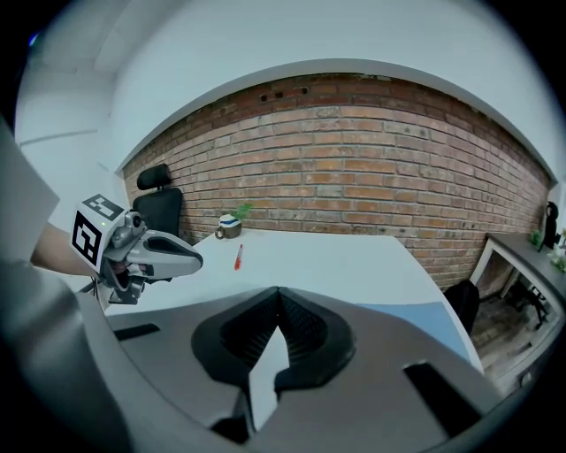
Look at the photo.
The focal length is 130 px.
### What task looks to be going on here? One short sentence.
It looks like tabletop manipulation with two grippers, possibly involving the red pen-like item and the mug on the white table, but the exact task isn't clear.

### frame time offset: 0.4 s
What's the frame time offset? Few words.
0.4 s

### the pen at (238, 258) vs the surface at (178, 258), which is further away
the pen at (238, 258)

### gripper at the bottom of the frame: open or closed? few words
Looks at least partly open.

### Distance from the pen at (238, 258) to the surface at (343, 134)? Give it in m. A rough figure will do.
approx. 0.64 m

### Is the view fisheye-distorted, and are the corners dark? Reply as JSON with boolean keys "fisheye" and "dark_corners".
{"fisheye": true, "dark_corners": true}

